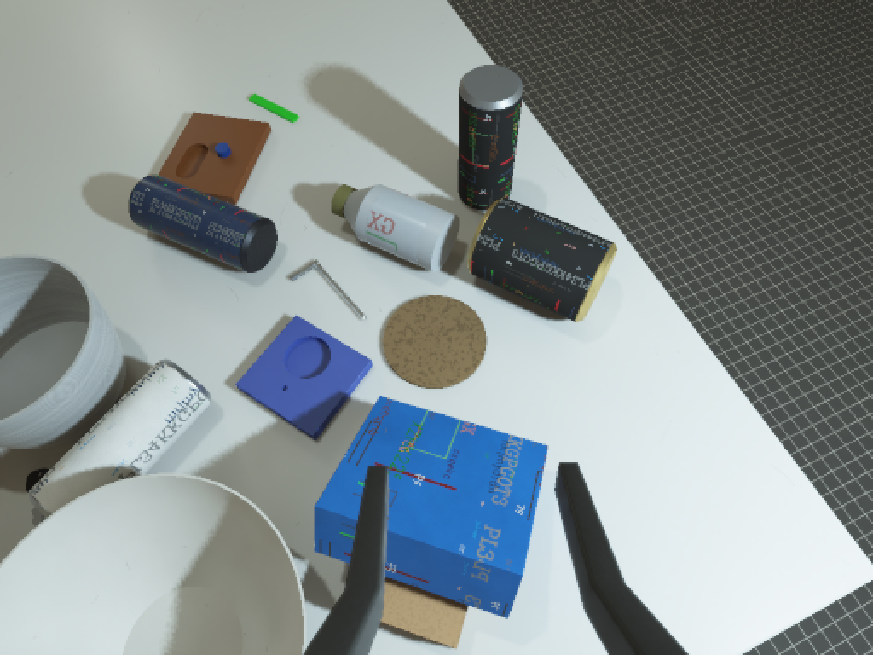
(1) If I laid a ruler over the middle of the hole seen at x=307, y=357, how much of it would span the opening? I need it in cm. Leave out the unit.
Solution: 4
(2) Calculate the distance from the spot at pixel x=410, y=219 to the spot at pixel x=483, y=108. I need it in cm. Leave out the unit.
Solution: 11
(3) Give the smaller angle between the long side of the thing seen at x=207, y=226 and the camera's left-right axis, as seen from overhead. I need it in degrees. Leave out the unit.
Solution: 26
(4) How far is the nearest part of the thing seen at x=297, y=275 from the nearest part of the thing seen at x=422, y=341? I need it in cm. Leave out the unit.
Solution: 2
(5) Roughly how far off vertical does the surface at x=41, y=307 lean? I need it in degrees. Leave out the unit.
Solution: 14
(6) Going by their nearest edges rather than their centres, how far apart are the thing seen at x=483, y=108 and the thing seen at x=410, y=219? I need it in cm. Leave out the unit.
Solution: 4
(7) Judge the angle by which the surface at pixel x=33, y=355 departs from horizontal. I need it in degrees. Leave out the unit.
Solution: 0
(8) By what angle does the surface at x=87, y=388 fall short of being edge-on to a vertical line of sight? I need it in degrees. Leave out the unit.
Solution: 8
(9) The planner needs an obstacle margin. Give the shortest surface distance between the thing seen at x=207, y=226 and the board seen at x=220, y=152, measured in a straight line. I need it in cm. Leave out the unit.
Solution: 1
